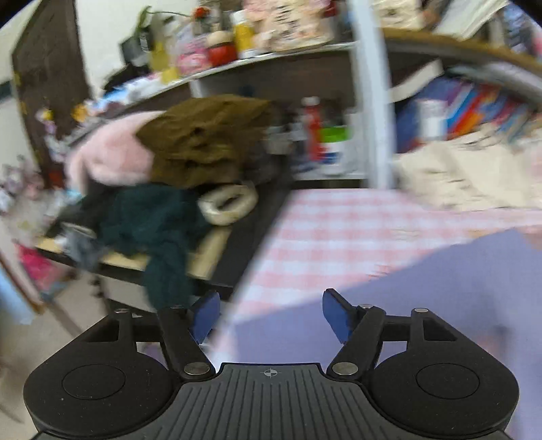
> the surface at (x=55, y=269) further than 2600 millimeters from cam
no
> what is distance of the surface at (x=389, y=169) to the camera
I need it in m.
0.456 meters
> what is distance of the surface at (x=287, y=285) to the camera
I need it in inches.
12.8 inches
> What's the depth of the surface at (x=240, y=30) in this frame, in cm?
41.9 centimeters
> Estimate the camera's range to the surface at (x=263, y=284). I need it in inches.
13.1 inches
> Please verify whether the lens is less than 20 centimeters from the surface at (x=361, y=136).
no
